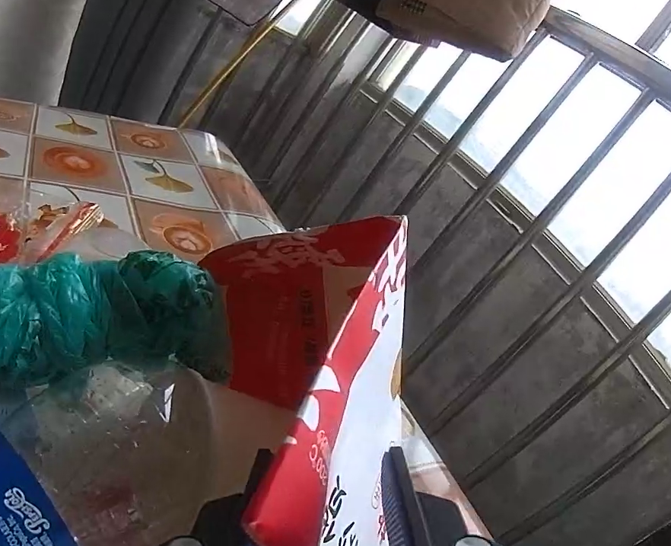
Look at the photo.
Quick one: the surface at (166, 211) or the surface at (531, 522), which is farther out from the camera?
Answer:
the surface at (531, 522)
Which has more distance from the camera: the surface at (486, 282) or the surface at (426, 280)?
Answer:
the surface at (426, 280)
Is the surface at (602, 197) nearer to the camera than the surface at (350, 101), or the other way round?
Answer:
the surface at (602, 197)
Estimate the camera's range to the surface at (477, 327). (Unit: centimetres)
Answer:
101.5 cm
